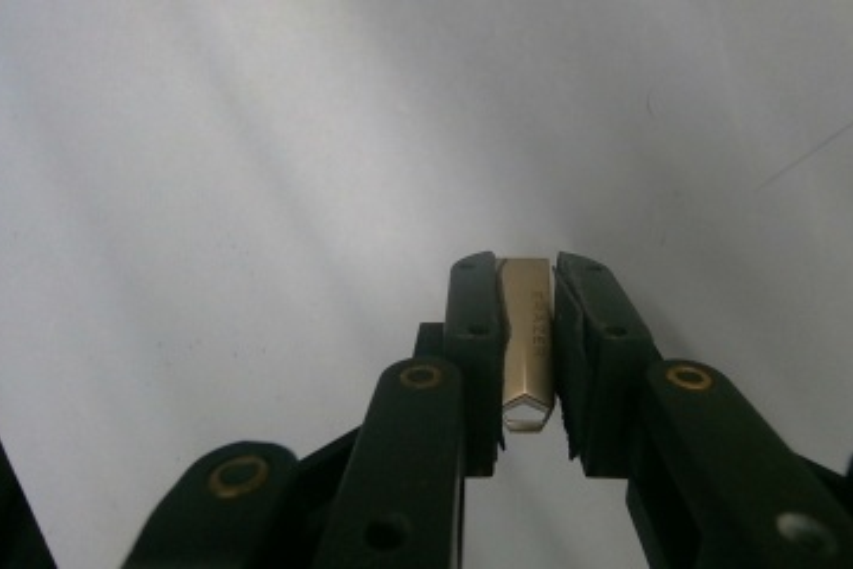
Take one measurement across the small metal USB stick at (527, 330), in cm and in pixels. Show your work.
Actual size ≈ 3.2 cm
Edge pixels: (527, 259), (527, 432)
Size in the image = 432 − 259 = 173 px
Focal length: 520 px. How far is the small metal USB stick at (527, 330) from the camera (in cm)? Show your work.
Distance = focal length × actual size / size in the image = 520 × 3.2 / 173 = 9.6 cm
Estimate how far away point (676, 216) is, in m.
0.136
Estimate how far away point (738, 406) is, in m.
0.064
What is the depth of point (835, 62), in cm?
13.8
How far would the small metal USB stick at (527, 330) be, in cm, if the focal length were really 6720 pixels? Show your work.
Distance = focal length × actual size / size in the image = 6720 × 3.2 / 173 = 124.3 cm
